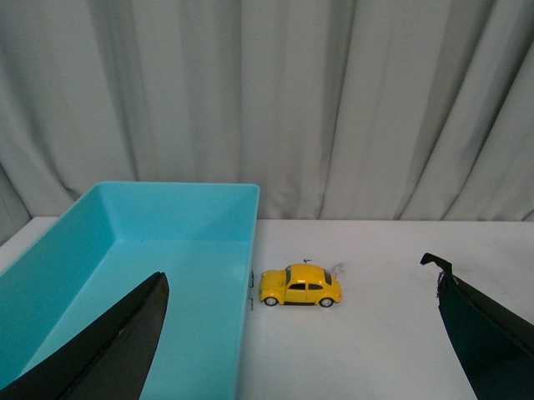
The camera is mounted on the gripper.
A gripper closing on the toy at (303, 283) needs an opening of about 0.05 meters.
